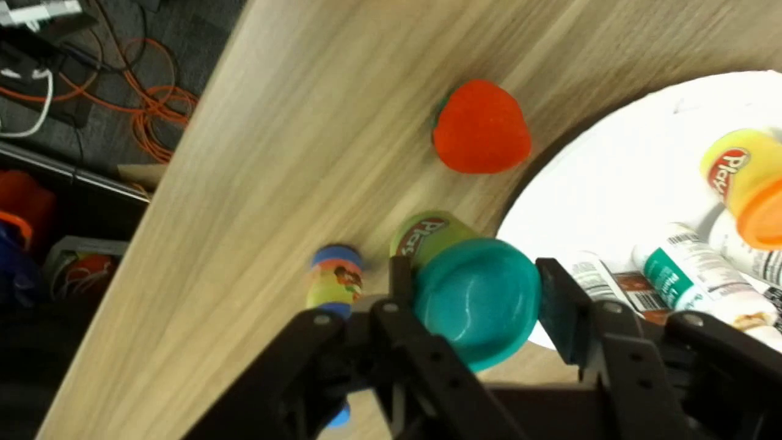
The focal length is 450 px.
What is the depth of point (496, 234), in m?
0.266
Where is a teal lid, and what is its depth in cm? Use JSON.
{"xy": [476, 301], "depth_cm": 15.8}
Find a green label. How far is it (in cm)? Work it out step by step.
Location: (669, 280)
Edge pixels: (658, 292), (681, 271)
Apparent size = sqrt((681 - 658)^2 + (292 - 271)^2) = 31 px
True size: about 2.0 cm
Depth = focal length * true size / apparent size = 450 * 2.0 / 31 = 29.0 cm
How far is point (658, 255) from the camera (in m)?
0.287
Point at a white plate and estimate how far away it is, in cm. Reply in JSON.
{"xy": [620, 185], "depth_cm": 27.5}
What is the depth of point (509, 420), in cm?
7.5
